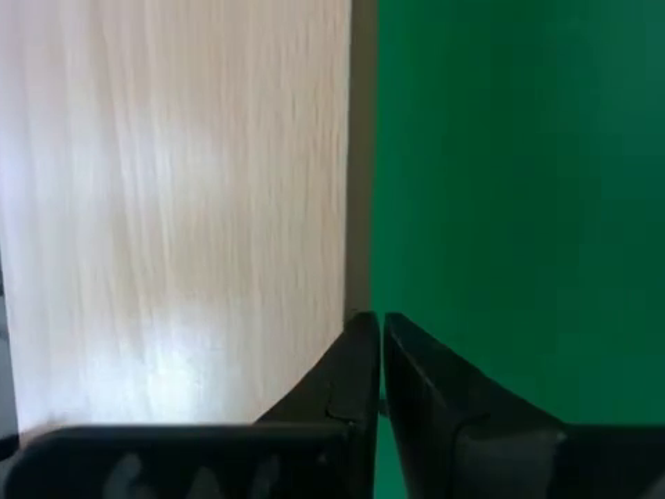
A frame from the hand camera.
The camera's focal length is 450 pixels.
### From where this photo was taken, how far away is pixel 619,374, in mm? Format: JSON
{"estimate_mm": 194}

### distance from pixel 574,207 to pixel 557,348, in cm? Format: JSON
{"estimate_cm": 6.6}

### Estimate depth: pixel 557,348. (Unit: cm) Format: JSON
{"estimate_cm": 20.8}

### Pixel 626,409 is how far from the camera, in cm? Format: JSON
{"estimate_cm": 19.4}

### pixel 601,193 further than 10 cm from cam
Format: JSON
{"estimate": true}

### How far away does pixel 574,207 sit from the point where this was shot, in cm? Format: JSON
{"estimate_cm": 19.8}

